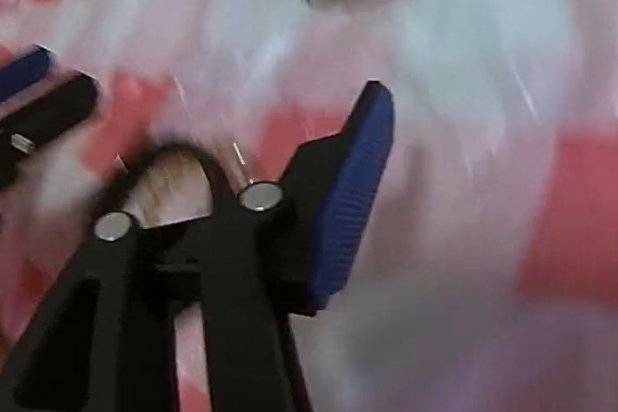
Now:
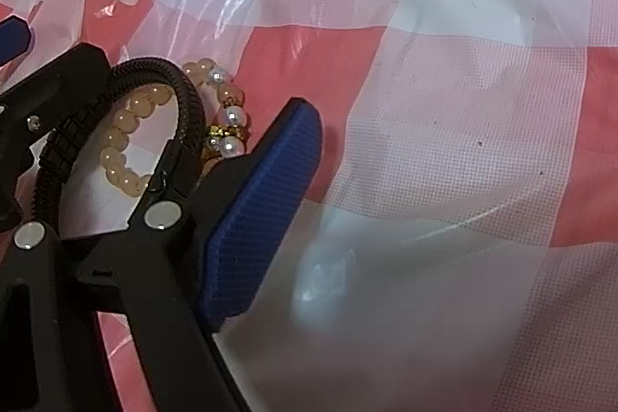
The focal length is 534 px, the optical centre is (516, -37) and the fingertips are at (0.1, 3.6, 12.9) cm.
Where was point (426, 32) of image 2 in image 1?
[420, 118]
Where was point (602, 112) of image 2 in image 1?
[569, 188]
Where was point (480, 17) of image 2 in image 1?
[465, 105]
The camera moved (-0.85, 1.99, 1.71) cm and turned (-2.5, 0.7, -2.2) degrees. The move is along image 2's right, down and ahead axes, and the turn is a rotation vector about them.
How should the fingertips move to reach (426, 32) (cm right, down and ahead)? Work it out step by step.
In image 1: (420, 118)
Lens distortion: too large to triangulate
Estimated depth ≈ 14.1 cm
Right of the camera = (x - centre x) · depth / focal length = (426 - 516) · 14.1 / 534 = -2.4 cm
Down from the camera = (y - centre y) · depth / focal length = (32 - (-37)) · 14.1 / 534 = 1.8 cm
Offset = (right, down, depth) - fingertips = (-2.4, 1.8, 14.1) - (0.1, 3.6, 12.9) = (-2.5, -1.8, 1.2) cm
Between the fingers? no
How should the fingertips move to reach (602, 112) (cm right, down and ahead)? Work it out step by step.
In image 1: (569, 188)
Lens distortion: too large to triangulate
Estimated depth ≈ 11.3 cm
Right of the camera ≈ 1.9 cm
Down from the camera ≈ 3.3 cm
Offset = (right, down, depth) - fingertips = (1.9, 3.3, 11.3) - (0.1, 3.6, 12.9) = (1.8, -0.3, -1.6) cm
Between the fingers? yes
